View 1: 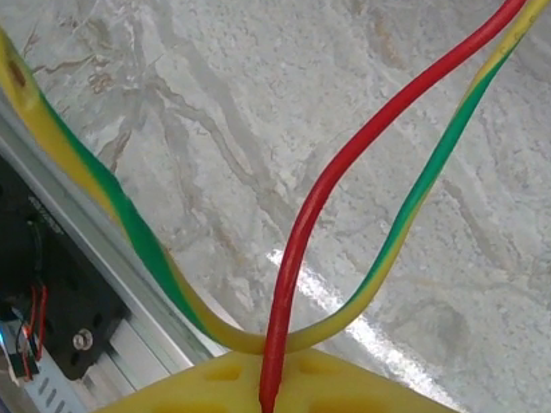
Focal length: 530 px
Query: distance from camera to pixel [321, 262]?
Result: about 276 millimeters
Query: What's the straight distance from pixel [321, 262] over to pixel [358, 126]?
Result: about 73 millimeters
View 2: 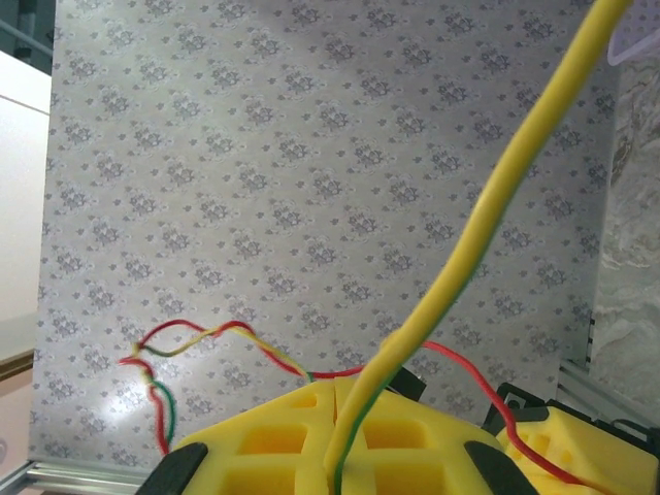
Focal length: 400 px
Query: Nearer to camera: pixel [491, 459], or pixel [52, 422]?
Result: pixel [491, 459]
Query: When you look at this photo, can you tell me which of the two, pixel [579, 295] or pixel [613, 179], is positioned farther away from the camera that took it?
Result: pixel [579, 295]
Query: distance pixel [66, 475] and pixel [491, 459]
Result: about 898 millimeters
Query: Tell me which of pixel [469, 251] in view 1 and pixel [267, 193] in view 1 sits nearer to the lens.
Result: pixel [469, 251] in view 1
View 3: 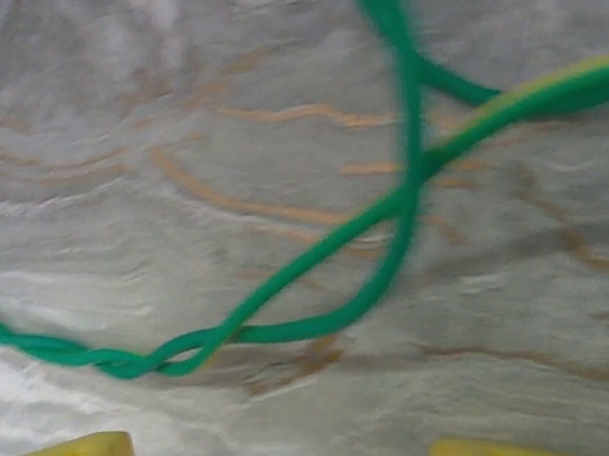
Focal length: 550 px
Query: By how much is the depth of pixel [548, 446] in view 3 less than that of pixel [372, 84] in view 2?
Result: 594 millimeters
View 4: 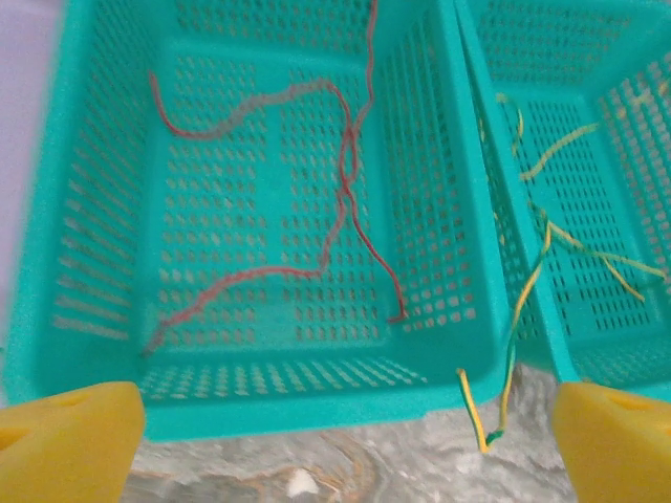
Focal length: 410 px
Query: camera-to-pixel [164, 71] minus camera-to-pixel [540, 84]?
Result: about -112 millimeters
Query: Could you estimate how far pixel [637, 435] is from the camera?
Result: about 68 millimeters
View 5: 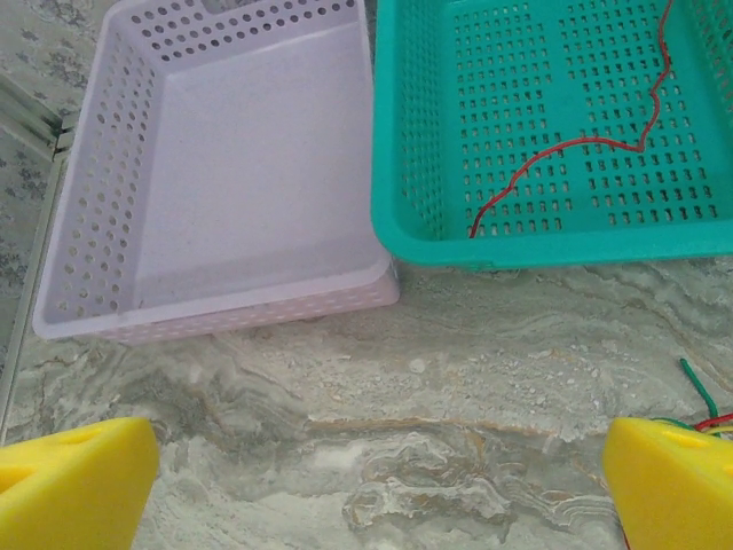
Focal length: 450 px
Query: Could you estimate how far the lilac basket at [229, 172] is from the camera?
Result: about 423 millimeters
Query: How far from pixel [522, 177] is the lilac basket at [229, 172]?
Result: about 263 millimeters
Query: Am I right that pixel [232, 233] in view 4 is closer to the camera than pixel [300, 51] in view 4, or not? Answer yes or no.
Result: yes
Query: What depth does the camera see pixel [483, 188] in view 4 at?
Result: about 273 millimeters
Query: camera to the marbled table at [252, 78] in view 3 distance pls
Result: about 98 millimeters
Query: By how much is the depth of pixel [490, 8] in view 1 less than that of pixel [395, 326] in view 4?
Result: 98 millimeters
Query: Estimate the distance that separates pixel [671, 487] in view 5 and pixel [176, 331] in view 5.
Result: about 340 millimeters
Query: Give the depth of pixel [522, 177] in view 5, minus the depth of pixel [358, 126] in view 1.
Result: 79 millimeters
